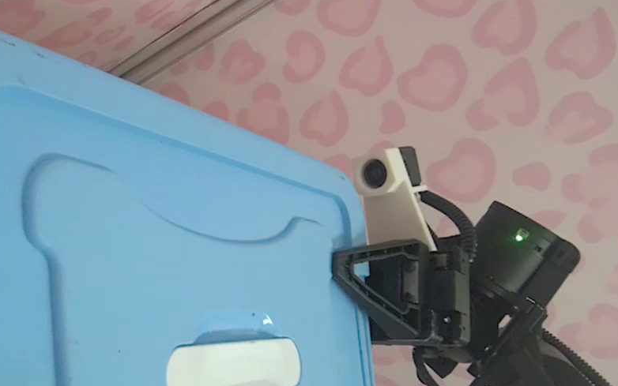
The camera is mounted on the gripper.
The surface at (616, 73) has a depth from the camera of 26.8 inches.
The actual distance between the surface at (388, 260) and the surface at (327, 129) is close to 13.4 inches.
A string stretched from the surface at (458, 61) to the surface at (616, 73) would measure 5.9 inches.
